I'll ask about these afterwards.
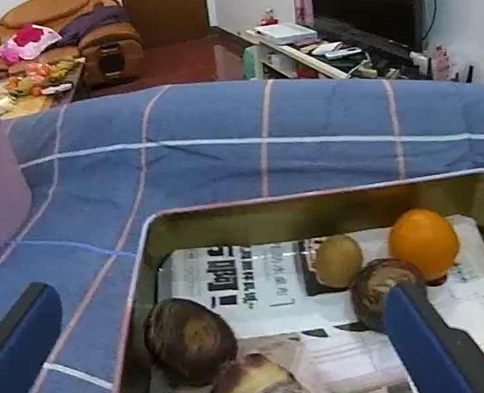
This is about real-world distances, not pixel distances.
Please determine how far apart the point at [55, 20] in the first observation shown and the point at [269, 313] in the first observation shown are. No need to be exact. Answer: 3660 millimeters.
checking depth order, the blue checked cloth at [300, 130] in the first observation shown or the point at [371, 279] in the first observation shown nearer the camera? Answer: The point at [371, 279] in the first observation shown.
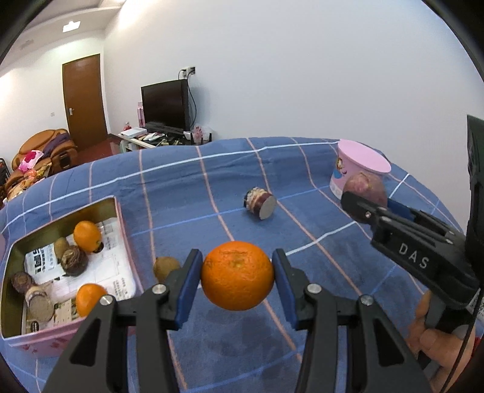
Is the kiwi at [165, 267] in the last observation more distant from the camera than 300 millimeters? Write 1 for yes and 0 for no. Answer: 0
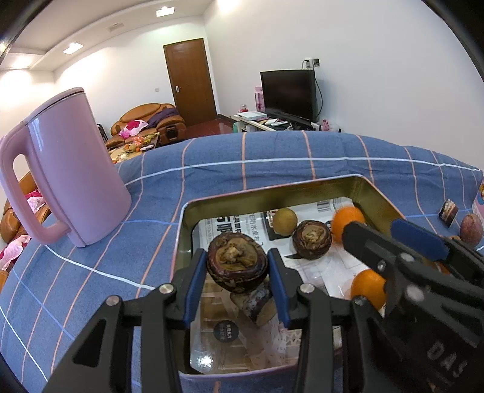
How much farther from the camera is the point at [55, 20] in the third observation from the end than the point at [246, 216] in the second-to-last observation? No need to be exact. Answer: 2827 millimeters.
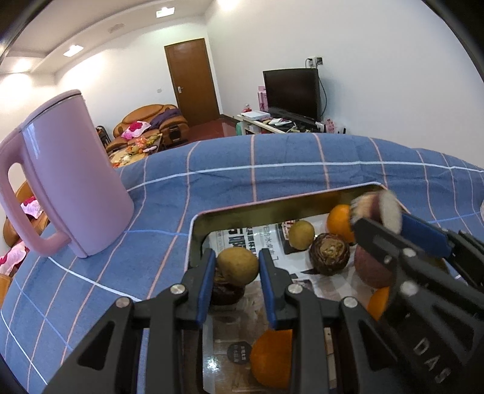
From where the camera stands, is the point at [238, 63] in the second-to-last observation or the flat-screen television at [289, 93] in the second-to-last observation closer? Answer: The flat-screen television at [289, 93] in the second-to-last observation.
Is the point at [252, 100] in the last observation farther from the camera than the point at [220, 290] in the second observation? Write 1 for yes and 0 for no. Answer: 1
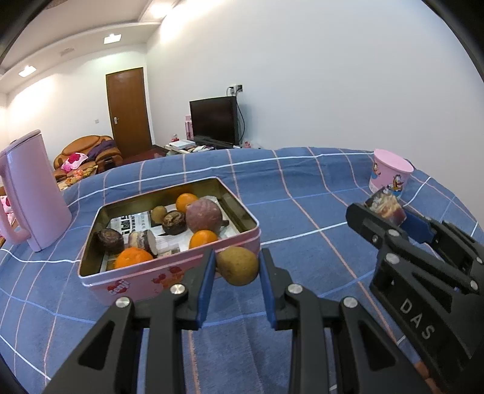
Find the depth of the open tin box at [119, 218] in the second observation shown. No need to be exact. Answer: 166 millimeters.
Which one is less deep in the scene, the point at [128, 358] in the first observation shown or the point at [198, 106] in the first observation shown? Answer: The point at [128, 358] in the first observation shown.
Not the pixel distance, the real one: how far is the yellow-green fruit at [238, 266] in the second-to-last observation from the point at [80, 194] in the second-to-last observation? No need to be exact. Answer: 210 millimeters.
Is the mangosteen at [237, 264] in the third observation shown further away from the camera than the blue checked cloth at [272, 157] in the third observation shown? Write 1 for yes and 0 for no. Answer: 0
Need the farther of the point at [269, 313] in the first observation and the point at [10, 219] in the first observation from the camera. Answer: The point at [10, 219] in the first observation.
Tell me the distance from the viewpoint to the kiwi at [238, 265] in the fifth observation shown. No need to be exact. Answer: 109 millimeters.
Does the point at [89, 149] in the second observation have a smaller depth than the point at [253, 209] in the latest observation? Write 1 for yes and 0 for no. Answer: 0
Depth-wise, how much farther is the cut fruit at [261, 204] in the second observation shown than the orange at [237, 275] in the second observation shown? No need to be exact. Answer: 125 millimeters.
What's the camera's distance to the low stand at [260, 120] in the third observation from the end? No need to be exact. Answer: 1736 millimeters.
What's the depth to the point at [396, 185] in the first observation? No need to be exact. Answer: 207 millimeters.
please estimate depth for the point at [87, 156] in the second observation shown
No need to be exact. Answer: 2486 millimeters.
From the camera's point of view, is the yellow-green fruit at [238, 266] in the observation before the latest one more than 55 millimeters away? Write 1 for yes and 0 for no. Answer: 1
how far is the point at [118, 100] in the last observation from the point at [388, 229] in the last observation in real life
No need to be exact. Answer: 4494 millimeters.
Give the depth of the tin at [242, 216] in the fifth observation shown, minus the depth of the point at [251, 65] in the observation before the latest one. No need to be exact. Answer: -1726 millimeters.
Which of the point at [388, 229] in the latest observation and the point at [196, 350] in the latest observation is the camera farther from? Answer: The point at [196, 350] in the latest observation.
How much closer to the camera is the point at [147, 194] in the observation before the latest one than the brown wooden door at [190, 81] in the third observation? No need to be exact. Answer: 2961 millimeters.
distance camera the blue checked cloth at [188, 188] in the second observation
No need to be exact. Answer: 253 millimeters.
